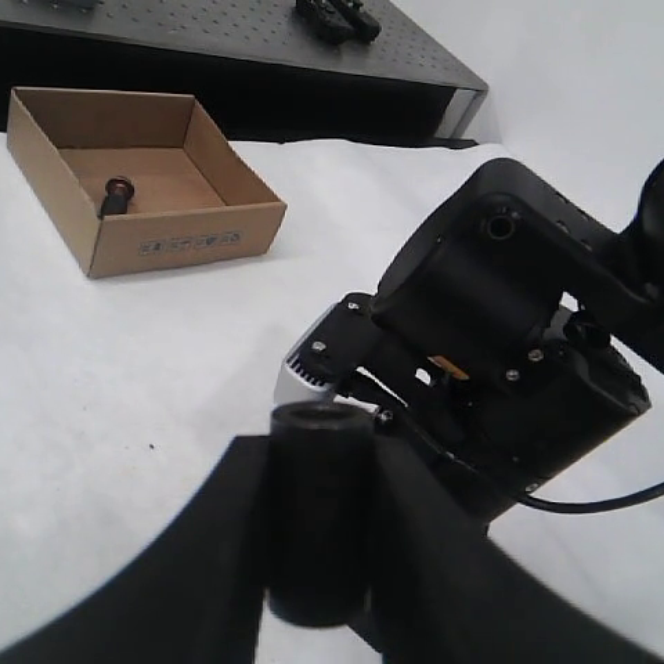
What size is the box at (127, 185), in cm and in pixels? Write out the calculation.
Physical size ≈ 17.1 cm
Opposite edges: (29, 181), (272, 192)
Size in the image = √((272 − 29)² + (192 − 181)²) = 243 px
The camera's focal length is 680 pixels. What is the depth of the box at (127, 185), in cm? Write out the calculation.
Depth = focal length × physical size ÷ size in the image = 680 × 17.1 ÷ 243 = 47.9 cm
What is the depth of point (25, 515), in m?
0.316
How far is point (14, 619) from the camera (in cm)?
28.3
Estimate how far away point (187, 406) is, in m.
0.399
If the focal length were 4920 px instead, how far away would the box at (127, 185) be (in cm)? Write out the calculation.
Depth = focal length × physical size ÷ size in the image = 4920 × 17.1 ÷ 243 = 346.2 cm
